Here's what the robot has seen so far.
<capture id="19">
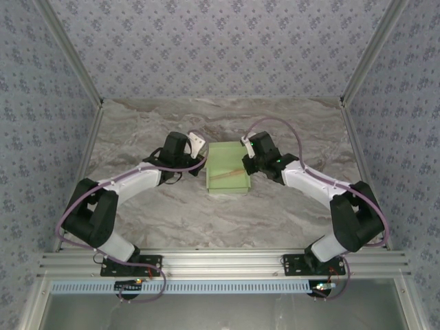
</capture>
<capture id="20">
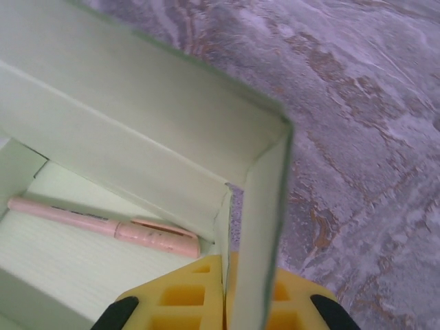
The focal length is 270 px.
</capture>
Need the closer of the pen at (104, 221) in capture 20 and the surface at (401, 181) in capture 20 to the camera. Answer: pen at (104, 221) in capture 20
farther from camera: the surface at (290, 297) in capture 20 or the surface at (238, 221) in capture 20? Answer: surface at (238, 221) in capture 20
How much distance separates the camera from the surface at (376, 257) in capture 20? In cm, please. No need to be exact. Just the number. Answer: 20
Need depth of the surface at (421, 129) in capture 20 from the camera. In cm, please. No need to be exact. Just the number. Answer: 23
